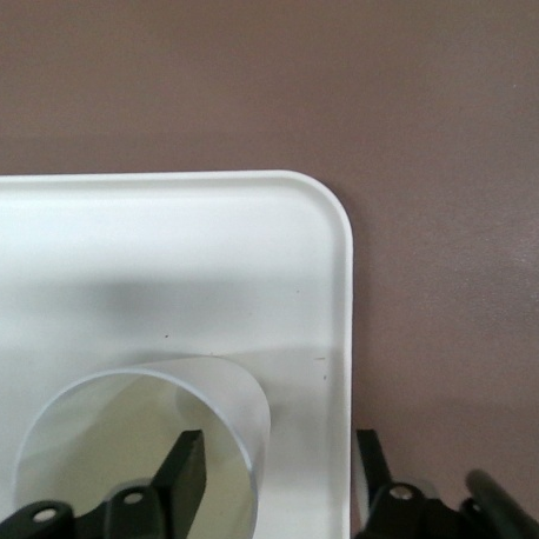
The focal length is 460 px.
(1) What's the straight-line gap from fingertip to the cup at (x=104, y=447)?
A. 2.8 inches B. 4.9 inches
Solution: A
